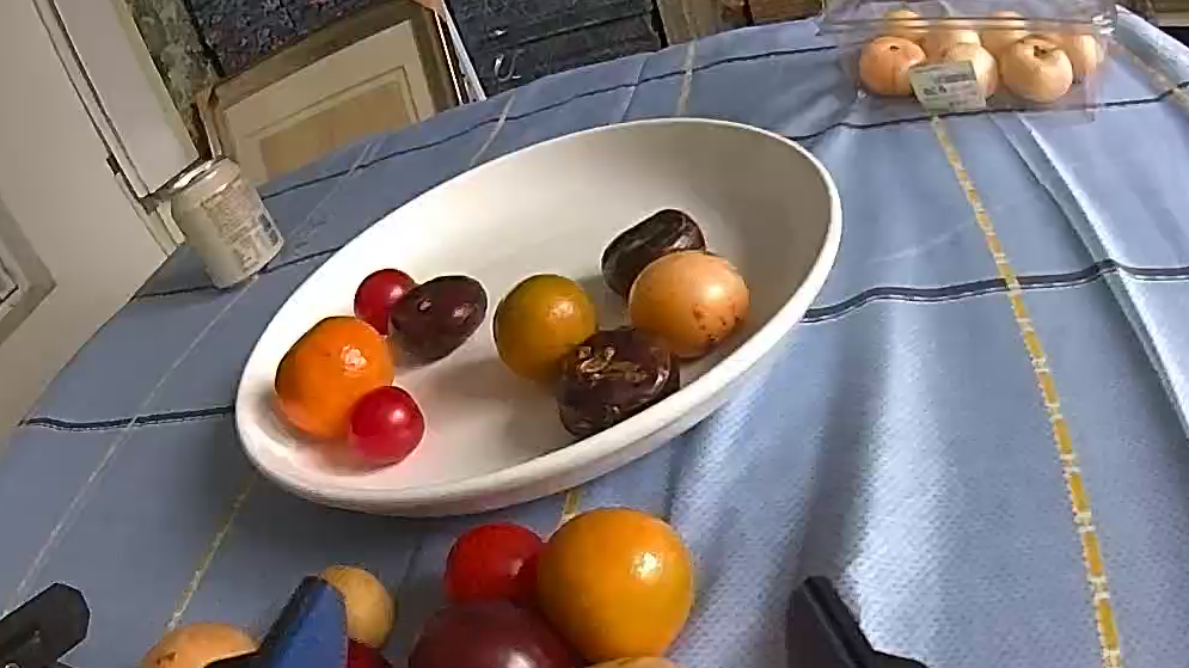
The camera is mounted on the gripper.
**Quick one: depth of the white bowl?**
37.7 cm

**Can you measure the dark purple fruit at (439, 313) to the white bowl at (531, 210)?**
10.9 cm

**What's the smaller orange fruit at (338, 362)'s width?**
4.7 cm

